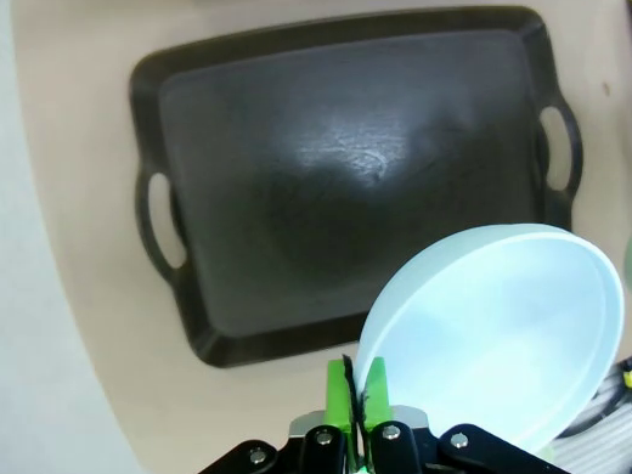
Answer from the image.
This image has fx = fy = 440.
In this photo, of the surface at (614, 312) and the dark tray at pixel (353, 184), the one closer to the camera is the surface at (614, 312).
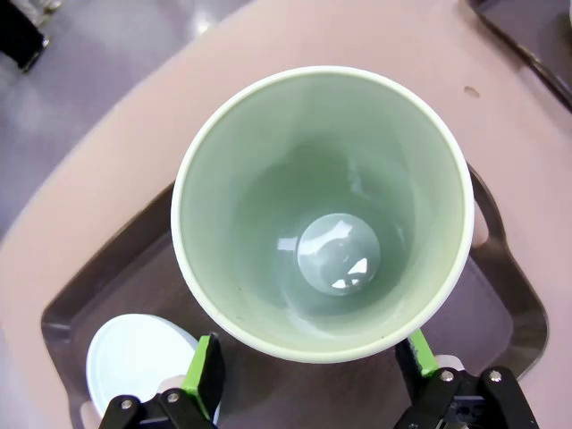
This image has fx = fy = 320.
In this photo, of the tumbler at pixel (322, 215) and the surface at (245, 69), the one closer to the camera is the tumbler at pixel (322, 215).
